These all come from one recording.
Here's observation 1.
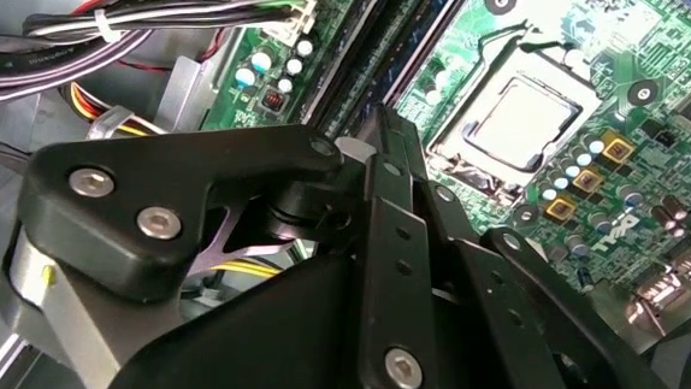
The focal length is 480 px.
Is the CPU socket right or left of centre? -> Right.
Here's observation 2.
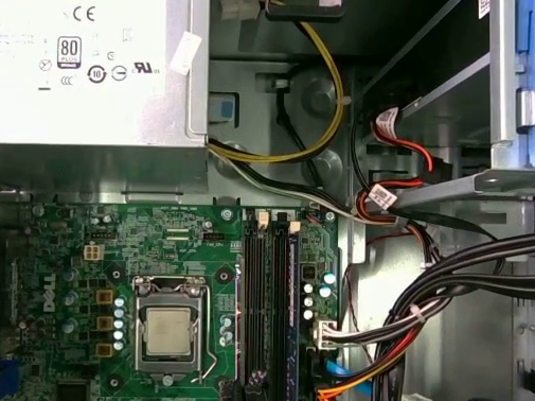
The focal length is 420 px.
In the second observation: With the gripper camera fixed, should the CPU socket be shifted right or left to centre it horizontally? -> Right.
